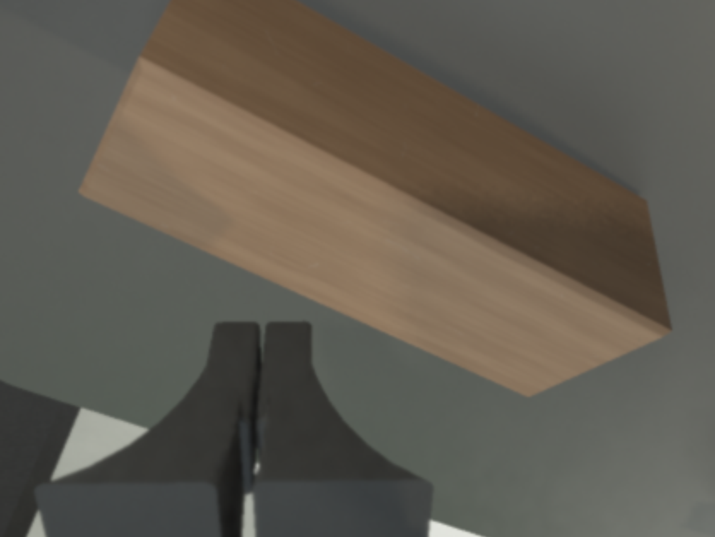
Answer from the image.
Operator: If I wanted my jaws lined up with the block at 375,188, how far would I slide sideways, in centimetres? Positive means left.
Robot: -2.2
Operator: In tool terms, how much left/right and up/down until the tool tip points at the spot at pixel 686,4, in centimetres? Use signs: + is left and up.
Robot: -8.3, 6.8
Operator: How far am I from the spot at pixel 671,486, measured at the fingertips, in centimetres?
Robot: 24.1
